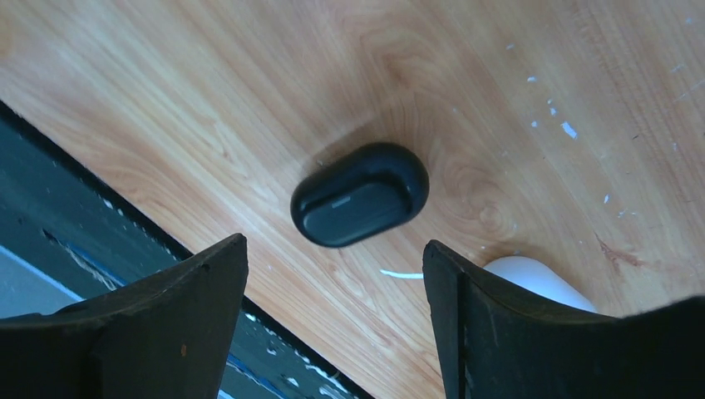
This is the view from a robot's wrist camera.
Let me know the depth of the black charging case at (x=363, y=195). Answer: 14.9 centimeters
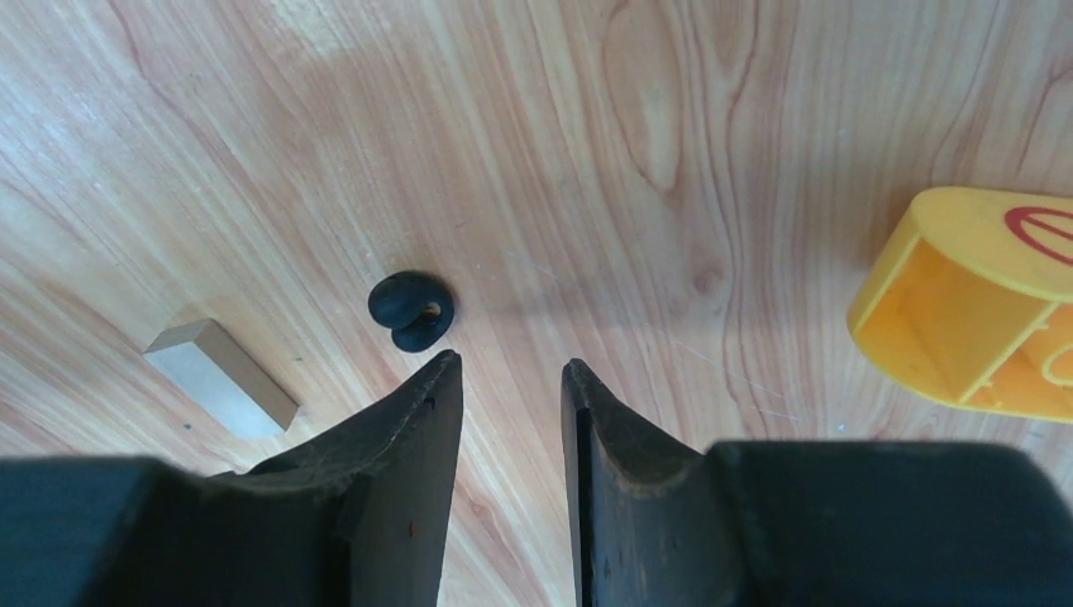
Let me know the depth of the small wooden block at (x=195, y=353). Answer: 17.8 centimeters
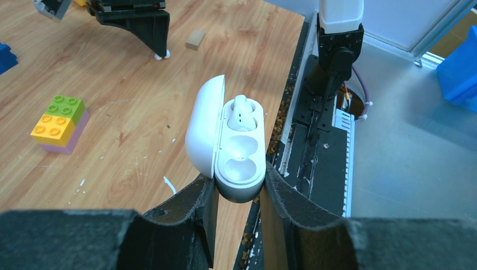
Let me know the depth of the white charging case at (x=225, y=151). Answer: 11.7 centimeters
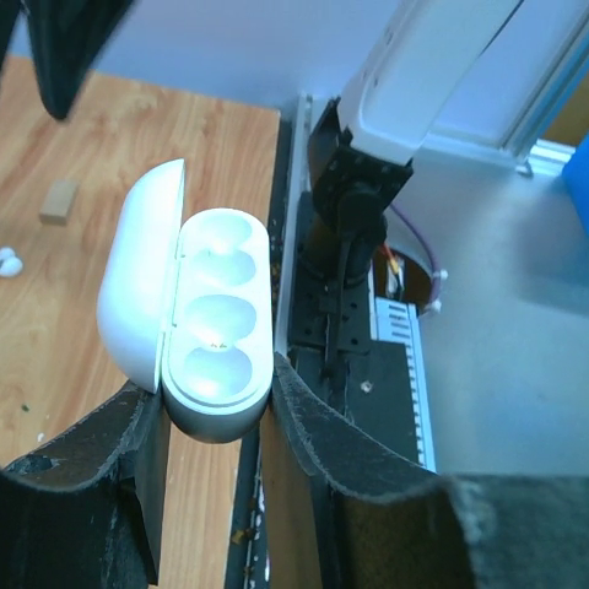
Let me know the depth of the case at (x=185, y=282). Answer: 12.3 centimeters
